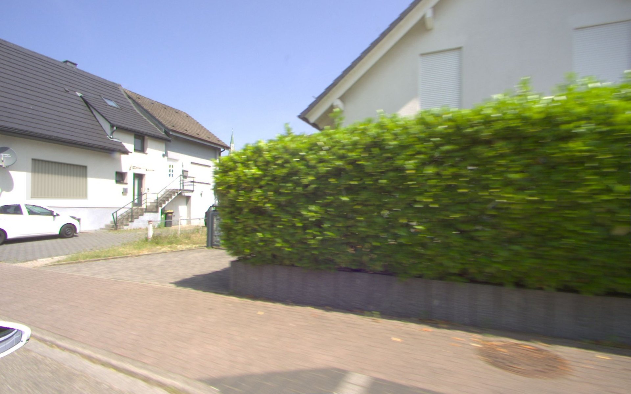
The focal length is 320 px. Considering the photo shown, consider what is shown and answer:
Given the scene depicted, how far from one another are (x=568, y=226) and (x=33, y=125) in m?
19.0

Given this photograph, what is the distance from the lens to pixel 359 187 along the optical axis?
4.28 meters

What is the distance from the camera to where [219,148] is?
26656mm

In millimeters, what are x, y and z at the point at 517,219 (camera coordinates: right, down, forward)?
(2202, 173, 3532)

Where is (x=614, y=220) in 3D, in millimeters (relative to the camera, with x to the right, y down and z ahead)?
(2934, 166, 3176)

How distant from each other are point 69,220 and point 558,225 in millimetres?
16381

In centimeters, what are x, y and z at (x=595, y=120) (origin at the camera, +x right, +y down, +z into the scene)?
(275, -78, 317)

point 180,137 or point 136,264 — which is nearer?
point 136,264

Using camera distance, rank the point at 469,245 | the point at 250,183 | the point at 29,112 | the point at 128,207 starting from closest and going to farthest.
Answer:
the point at 469,245, the point at 250,183, the point at 29,112, the point at 128,207

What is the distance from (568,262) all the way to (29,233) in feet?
52.9

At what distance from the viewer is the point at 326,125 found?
4.67 meters

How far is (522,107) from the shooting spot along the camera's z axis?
3429 millimetres

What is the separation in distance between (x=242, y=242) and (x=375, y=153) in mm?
2489

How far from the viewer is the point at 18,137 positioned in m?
14.2

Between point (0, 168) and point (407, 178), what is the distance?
688 inches

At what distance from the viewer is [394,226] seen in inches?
163

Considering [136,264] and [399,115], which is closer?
[399,115]

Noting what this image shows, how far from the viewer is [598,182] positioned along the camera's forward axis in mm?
3134

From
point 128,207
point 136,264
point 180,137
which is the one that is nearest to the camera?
point 136,264

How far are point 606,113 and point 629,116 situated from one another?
7.7 inches

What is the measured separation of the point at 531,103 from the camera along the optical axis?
11.4 feet

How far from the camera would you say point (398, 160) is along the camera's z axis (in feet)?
13.1

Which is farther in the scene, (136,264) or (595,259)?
(136,264)
